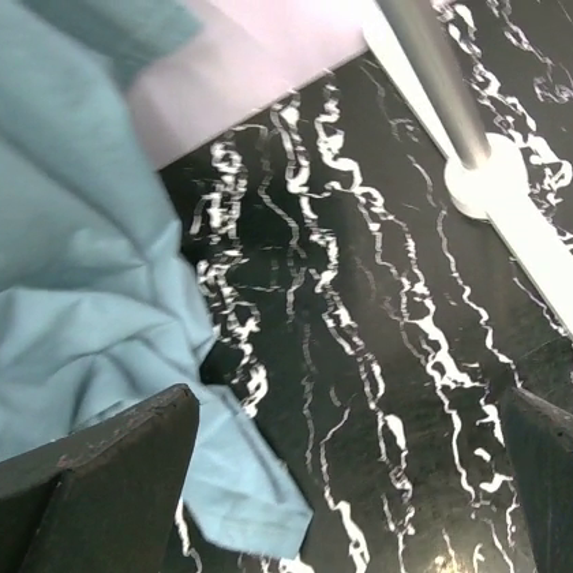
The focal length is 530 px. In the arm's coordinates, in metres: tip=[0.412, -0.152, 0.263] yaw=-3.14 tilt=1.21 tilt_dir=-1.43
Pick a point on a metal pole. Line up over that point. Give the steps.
Metal pole: pixel (469, 133)
Spot straight below the gripper: (473, 465)
Gap right in the picture ≈ 0.022 m
Gap up in the picture ≈ 0.197 m
Picture right, in the arm's axes = (cos(yaw), sin(yaw)) = (cos(-3.14), sin(-3.14)) = (-1.000, -0.002)
Picture up, in the arm's axes = (-sin(yaw), cos(yaw)) = (0.002, -1.000)
Move = gap right × picture right + gap up × picture up = 0.022 × (-1.000, -0.002) + 0.197 × (0.002, -1.000) = (-0.022, -0.197) m
New position = tip + move = (0.412, -0.152) + (-0.022, -0.197) = (0.390, -0.349) m
Distance to move = √((-0.022)² + (-0.197)²) = 0.198 m
Lined up already (within 0.02 m)? 0.198 ≥ 0.02, so no
